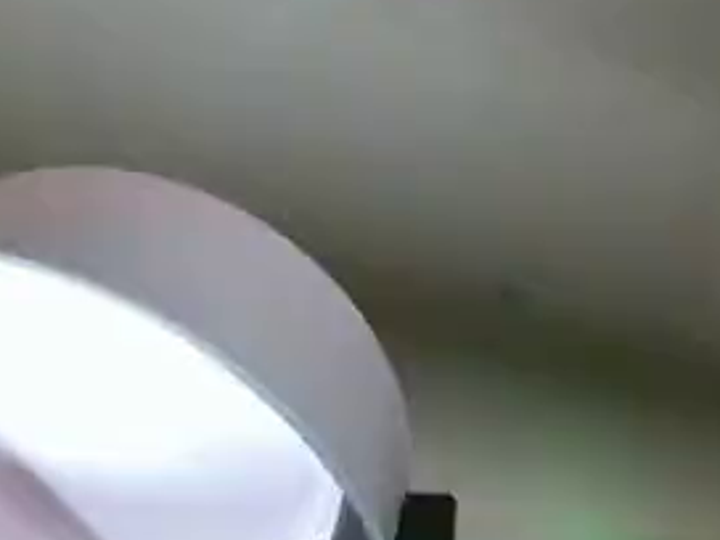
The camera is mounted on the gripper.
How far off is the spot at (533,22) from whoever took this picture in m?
0.349 m

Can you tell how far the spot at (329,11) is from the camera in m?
0.336 m

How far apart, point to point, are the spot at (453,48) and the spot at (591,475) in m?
0.280 m

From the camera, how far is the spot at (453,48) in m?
0.352 m

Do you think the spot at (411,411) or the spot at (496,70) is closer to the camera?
the spot at (496,70)

